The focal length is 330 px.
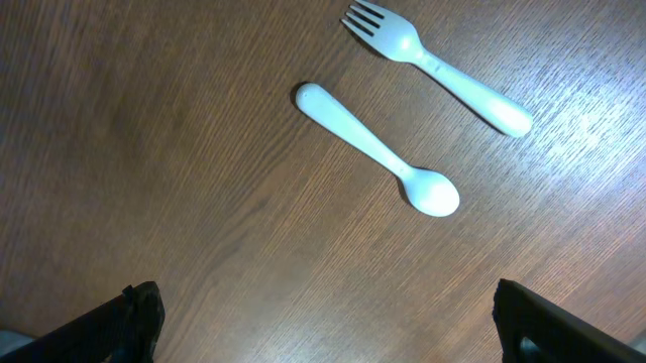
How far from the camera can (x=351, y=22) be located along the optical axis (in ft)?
0.735

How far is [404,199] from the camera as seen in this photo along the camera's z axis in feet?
0.887

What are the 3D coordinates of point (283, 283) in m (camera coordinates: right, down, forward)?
(-0.034, 0.095, 0.300)

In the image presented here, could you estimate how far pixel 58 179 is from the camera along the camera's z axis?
26.7 centimetres

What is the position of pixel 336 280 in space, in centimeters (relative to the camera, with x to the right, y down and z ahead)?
(1.5, 9.2, 29.9)

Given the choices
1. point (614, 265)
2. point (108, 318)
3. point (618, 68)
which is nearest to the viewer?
point (108, 318)

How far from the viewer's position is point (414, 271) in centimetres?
29.5

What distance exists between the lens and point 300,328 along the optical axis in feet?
1.045

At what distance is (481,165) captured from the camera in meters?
0.260

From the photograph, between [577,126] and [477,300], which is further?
[477,300]

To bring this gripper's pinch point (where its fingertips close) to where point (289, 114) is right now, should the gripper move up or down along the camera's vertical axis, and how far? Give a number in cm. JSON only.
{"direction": "up", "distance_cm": 8.4}

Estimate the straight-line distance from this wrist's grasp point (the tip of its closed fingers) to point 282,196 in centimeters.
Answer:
18.0

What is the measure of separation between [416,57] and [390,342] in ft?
0.870

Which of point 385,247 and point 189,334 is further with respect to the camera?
point 189,334

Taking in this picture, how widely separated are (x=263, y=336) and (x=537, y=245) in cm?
26.7

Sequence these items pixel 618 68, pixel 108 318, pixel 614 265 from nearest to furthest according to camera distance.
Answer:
pixel 108 318, pixel 618 68, pixel 614 265

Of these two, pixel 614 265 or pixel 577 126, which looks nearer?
pixel 577 126

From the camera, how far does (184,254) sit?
29.1 centimetres

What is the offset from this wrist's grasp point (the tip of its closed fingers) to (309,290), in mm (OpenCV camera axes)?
(-10, 68, 208)

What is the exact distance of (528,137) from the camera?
25.2 cm

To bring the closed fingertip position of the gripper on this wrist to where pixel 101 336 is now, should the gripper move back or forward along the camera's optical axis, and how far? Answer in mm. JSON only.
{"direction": "back", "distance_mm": 22}

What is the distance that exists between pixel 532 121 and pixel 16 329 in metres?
0.507

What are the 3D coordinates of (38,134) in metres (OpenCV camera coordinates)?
(-0.221, -0.036, 0.254)

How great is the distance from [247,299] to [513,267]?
24.5 cm

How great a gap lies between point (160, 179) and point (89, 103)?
0.076m

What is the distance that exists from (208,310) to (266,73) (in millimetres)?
226

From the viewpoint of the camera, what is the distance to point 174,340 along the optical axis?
12.82 inches
